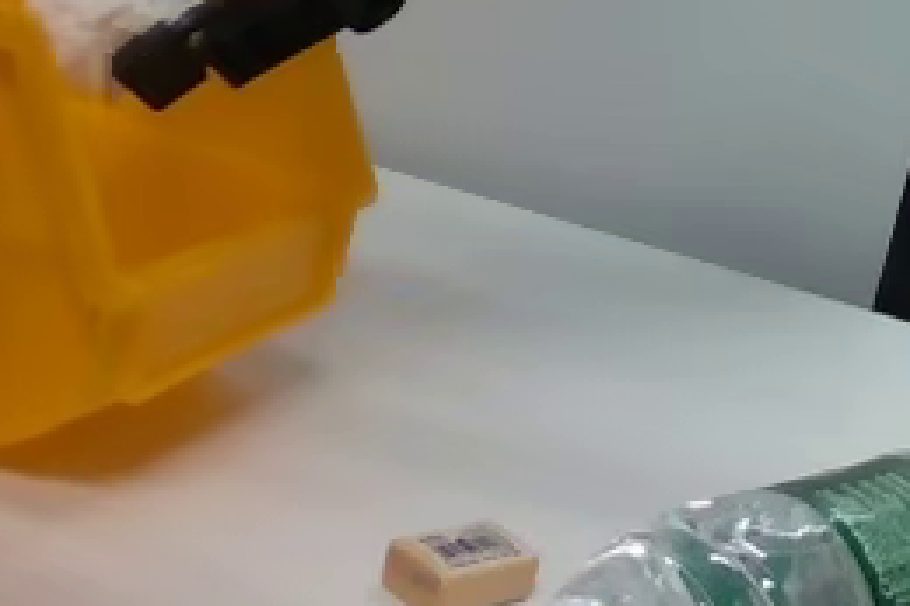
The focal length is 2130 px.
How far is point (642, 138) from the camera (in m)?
0.892
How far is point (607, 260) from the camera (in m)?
0.823
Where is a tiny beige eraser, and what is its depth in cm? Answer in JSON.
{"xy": [460, 572], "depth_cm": 50.9}
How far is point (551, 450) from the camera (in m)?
0.627
